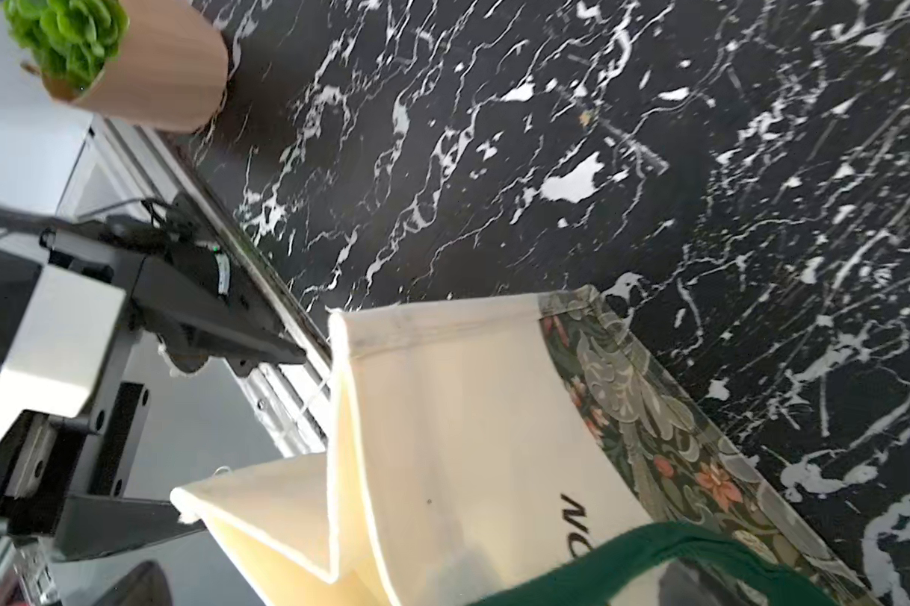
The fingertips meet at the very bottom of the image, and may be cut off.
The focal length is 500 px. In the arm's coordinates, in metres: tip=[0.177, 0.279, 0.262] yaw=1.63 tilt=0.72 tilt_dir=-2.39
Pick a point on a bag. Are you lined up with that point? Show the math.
Bag: at (455, 557)
Where the gripper would land if lowered straight down: (545, 478)
Error right in the image ≈ -0.011 m
Error up in the image ≈ -0.009 m
Image right, in the arm's axes = (cos(yaw), sin(yaw)) = (cos(1.63), sin(1.63)) = (-0.059, 0.998)
Image up, in the arm's axes = (-sin(yaw), cos(yaw)) = (-0.998, -0.059)
Move = error right × image right + error up × image up = -0.011 × (-0.059, 0.998) + (-0.009) × (-0.998, -0.059) = (0.010, -0.010) m
New position = tip + move = (0.177, 0.279) + (0.010, -0.010) = (0.187, 0.269) m
Distance to move = √(0.010² + (-0.010)²) = 0.014 m
Lined up (within 0.02 m)? 0.014 < 0.02, so yes
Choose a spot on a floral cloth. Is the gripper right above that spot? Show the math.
Floral cloth: at (679, 463)
Where the gripper would land if lowered straight down: (545, 478)
Error right in the image ≈ 0.036 m
Error up in the image ≈ -0.013 m (measured in the arm's xy plane; from this camera angle, the point appears above the landing spot)
Image right, in the arm's axes = (cos(yaw), sin(yaw)) = (cos(1.63), sin(1.63)) = (-0.059, 0.998)
Image up, in the arm's axes = (-sin(yaw), cos(yaw)) = (-0.998, -0.059)
Move = error right × image right + error up × image up = 0.036 × (-0.059, 0.998) + (-0.013) × (-0.998, -0.059) = (0.011, 0.037) m
New position = tip + move = (0.177, 0.279) + (0.011, 0.037) = (0.188, 0.316) m
Distance to move = √(0.011² + 0.037²) = 0.039 m
Lined up (within 0.02 m)? 0.039 ≥ 0.02, so no
